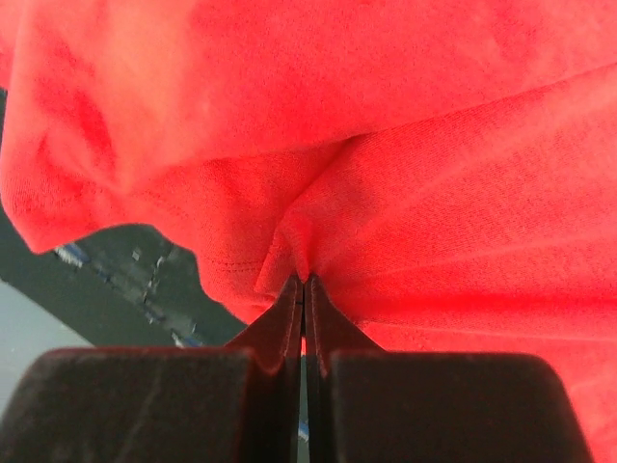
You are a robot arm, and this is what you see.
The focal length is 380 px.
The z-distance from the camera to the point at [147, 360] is 3.4 centimetres.
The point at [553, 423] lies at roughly 3.0 centimetres from the camera.
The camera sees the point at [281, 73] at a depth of 10.8 centimetres.
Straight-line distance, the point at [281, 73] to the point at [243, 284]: 7.4 centimetres.
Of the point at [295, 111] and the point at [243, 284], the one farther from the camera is the point at [243, 284].
